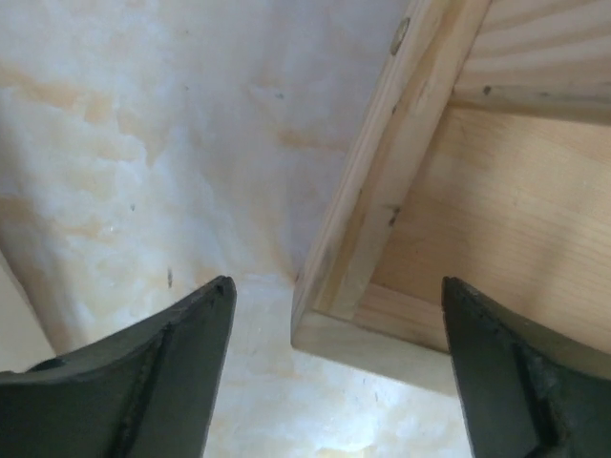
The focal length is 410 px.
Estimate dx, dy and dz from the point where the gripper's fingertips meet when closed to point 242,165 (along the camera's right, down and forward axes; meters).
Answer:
(-0.037, -0.045, 0.022)

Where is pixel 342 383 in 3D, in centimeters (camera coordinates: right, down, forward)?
(1.8, 7.4, 19.6)

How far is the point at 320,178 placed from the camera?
0.171 metres

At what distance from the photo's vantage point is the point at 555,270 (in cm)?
17.9

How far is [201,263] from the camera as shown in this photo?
18.2 centimetres

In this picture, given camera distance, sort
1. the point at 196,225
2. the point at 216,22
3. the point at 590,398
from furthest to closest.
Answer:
the point at 196,225 > the point at 216,22 > the point at 590,398

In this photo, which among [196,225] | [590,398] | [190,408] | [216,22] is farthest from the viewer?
[196,225]

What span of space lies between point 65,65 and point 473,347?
17.4 centimetres

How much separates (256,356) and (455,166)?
12.3 centimetres

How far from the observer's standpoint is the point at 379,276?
17.8 cm

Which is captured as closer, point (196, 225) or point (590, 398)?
point (590, 398)

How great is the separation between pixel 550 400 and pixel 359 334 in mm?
69

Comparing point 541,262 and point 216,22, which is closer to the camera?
point 216,22

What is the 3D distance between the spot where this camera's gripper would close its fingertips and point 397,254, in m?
0.040

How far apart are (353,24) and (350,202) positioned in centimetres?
7.6

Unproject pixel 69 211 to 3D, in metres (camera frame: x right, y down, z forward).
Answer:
(-0.097, -0.007, 0.177)

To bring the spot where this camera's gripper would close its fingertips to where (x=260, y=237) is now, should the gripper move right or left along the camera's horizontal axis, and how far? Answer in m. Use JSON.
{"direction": "left", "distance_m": 0.031}

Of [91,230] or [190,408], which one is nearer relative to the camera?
[190,408]

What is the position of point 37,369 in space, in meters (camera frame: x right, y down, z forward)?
(-0.046, 0.024, 0.074)

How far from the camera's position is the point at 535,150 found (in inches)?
6.44

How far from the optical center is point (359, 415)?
7.91 inches

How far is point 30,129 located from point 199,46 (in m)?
0.075

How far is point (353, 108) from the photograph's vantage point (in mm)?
164

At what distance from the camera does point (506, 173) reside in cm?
16.7

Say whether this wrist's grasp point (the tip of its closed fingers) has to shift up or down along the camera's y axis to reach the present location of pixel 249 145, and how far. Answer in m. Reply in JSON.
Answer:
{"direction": "up", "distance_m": 0.053}

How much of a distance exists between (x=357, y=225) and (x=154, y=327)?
0.061 metres

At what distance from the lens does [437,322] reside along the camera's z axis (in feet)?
0.486
